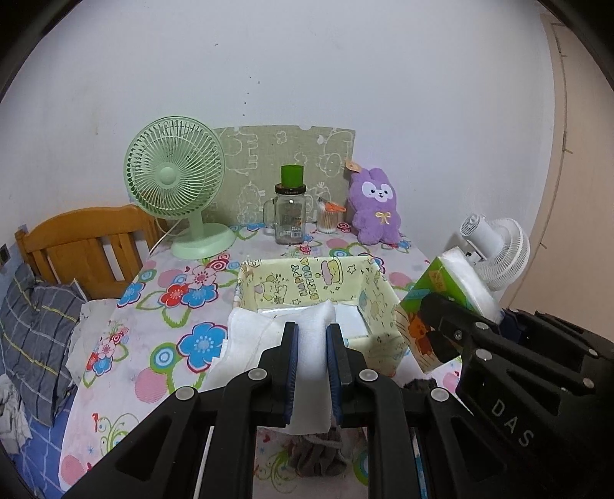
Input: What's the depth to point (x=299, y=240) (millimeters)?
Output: about 569 millimeters
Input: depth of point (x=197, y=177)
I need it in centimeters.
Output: about 37.5 centimeters
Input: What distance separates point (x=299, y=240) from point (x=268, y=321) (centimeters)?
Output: about 43.1 centimeters
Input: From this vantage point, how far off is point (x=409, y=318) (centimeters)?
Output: about 15.3 centimeters
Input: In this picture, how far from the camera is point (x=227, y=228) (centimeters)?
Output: about 59.5 centimeters
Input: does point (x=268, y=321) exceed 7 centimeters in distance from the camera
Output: yep
